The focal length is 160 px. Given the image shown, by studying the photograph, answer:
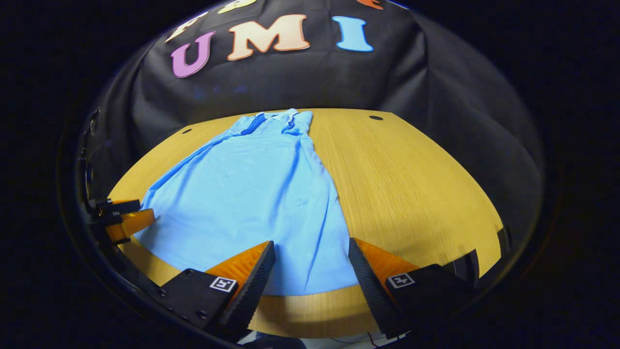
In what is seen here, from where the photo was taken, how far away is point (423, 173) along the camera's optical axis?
23.7 centimetres

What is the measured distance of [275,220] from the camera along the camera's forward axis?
0.174 metres

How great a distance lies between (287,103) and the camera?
0.601m

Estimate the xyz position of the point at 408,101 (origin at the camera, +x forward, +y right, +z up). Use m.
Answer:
(0.583, 0.508, 0.456)

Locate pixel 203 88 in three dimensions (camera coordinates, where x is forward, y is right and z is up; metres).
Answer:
(0.465, -0.498, 0.477)

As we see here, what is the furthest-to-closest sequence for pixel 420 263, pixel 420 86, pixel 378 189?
1. pixel 420 86
2. pixel 378 189
3. pixel 420 263

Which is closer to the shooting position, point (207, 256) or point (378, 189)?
point (207, 256)

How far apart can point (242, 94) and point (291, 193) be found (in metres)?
0.623

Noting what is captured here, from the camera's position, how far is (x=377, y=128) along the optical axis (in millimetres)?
412

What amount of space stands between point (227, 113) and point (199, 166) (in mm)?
496

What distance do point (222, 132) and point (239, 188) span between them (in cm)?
33.3

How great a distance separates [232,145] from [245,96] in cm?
40.8

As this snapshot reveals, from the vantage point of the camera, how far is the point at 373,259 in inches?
3.91

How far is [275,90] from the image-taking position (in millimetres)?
553

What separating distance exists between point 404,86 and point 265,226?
2.851 feet

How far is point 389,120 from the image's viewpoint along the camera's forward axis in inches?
19.15

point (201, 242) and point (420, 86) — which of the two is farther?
point (420, 86)

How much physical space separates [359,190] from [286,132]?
9.98 inches

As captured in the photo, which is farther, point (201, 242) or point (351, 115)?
point (351, 115)

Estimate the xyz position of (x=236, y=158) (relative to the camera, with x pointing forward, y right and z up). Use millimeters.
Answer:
(283, -149, 45)

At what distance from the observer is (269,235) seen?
158 mm

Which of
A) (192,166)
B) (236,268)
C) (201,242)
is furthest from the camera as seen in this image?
(192,166)

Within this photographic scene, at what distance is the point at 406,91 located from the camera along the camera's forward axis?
1.807ft
